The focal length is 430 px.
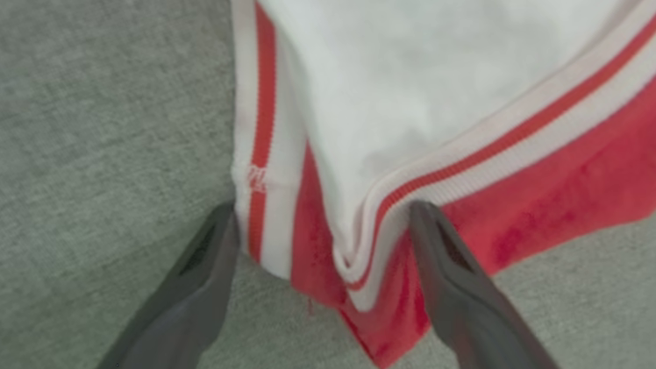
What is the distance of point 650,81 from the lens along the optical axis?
100mm

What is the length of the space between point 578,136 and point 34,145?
11.2 centimetres

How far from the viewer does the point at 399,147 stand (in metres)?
0.091

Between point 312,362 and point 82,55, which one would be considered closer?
point 82,55

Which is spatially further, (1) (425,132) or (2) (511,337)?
(1) (425,132)

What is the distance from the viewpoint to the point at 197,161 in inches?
3.20

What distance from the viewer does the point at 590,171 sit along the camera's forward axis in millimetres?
104

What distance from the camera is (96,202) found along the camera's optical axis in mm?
79

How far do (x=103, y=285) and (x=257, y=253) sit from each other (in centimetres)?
3.2

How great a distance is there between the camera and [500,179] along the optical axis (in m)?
0.099

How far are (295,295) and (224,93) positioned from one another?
0.155 feet

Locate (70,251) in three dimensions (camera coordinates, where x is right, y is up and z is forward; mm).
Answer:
(-50, -13, 80)

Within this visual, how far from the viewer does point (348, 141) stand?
8.6 centimetres

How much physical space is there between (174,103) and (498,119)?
0.223 ft

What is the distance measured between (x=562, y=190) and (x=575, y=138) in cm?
1.3

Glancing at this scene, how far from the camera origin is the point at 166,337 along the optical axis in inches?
2.70

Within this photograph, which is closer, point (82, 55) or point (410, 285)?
point (82, 55)

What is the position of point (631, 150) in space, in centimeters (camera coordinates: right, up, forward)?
(7.3, 0.8, 10.4)

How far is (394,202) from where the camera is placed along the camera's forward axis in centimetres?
9.4

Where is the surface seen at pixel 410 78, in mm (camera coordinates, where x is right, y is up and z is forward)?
(17, 22, 87)
